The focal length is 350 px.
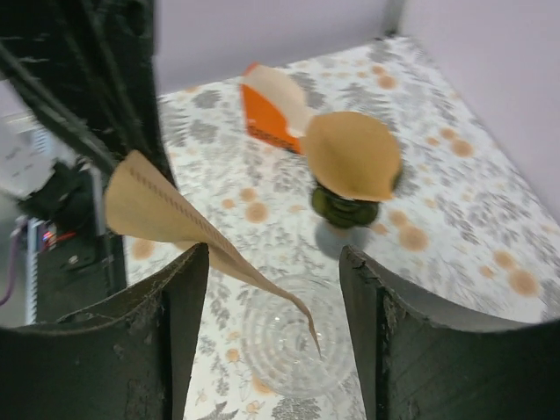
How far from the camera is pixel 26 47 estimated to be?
8.7cm

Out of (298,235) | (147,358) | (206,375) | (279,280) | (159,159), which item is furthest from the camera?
(298,235)

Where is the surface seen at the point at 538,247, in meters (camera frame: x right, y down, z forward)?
(0.414, 0.060, 0.548)

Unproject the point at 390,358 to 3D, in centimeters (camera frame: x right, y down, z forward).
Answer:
(2.7, 3.7, 8.5)

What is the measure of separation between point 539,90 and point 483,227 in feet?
0.751

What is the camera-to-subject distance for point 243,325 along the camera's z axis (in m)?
0.512

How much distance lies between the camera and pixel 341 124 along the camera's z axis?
0.384 metres

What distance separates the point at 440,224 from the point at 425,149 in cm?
15.7

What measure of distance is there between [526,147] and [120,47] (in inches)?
27.05

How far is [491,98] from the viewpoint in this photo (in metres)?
0.635

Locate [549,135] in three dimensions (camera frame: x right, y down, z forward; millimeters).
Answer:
(430, -118, 545)

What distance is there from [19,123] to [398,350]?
35.16 inches

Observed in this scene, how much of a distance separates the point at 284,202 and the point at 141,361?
538 millimetres

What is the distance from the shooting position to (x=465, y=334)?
0.170 feet

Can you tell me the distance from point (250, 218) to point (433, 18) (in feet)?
1.878

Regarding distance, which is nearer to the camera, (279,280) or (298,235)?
(279,280)

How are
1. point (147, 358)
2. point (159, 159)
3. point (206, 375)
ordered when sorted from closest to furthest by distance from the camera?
point (147, 358), point (159, 159), point (206, 375)

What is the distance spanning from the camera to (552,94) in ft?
1.715

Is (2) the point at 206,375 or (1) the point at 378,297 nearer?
(1) the point at 378,297

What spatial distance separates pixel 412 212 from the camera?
0.589m

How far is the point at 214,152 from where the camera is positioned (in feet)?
2.198

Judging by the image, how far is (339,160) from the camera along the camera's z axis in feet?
1.340

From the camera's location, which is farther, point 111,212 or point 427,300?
point 111,212
